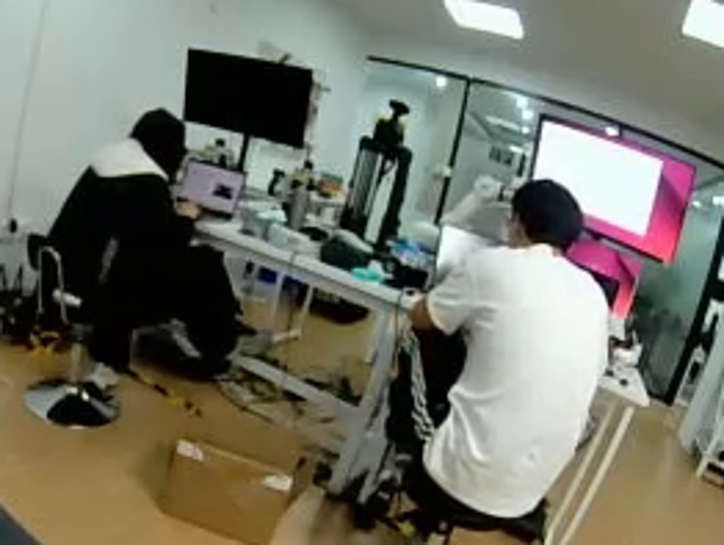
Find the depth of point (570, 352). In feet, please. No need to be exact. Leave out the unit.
4
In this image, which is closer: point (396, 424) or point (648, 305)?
point (396, 424)
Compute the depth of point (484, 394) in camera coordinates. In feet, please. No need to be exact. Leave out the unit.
4
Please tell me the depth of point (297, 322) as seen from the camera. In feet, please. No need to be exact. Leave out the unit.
11
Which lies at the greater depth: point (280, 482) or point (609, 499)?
point (609, 499)
